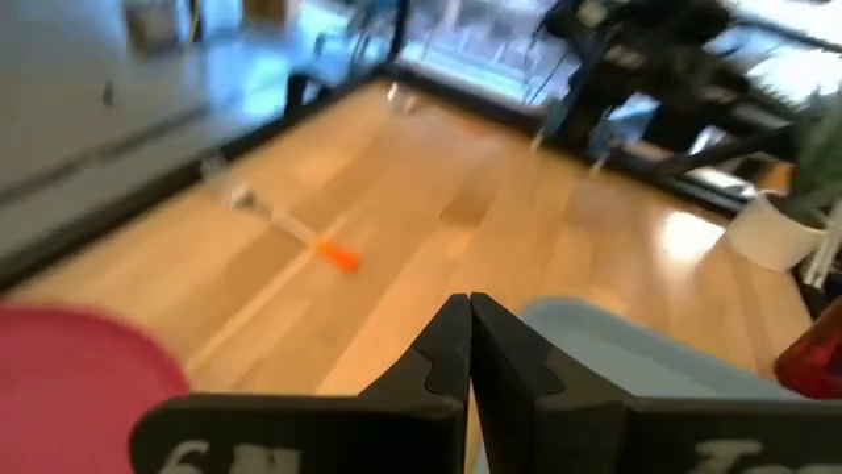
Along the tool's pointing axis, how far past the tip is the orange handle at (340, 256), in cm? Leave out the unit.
30.6

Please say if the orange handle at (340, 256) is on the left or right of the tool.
left

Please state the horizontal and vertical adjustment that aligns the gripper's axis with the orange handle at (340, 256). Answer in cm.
left 9.7; down 10.6

